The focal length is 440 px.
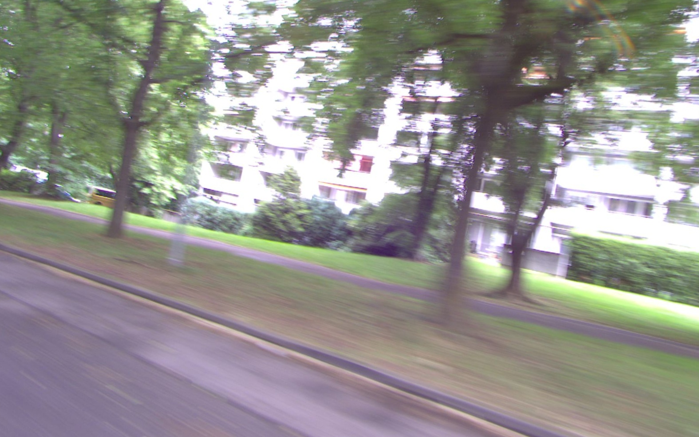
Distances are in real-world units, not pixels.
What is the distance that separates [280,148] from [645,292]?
32.9 meters

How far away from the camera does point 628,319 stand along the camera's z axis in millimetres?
10966

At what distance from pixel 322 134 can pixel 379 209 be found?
8.13m

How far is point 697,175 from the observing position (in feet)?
43.1

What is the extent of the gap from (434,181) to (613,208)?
16.7 metres

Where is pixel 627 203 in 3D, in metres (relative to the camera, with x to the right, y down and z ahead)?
(19.15, -0.99, 28.99)

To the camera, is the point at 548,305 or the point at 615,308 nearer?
the point at 548,305

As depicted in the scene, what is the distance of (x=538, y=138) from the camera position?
1245 centimetres

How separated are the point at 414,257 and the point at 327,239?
788 cm

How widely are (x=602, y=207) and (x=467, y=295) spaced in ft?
92.8

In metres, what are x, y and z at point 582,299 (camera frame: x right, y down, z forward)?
(7.72, 2.59, 14.03)

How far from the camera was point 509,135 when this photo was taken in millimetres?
13025

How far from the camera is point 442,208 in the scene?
73.5 feet

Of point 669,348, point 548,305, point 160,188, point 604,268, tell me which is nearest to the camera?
point 669,348

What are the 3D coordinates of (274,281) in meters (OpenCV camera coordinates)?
(-1.55, 1.25, 9.15)

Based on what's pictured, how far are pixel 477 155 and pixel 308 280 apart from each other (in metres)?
5.12

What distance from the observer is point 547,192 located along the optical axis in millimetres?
13877

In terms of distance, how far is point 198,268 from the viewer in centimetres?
902

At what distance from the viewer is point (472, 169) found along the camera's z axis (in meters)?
6.27

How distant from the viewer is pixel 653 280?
64.7ft

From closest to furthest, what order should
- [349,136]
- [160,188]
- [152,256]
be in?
[152,256] < [349,136] < [160,188]

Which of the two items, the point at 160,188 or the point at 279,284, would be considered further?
the point at 160,188

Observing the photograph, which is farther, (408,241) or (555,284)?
(408,241)
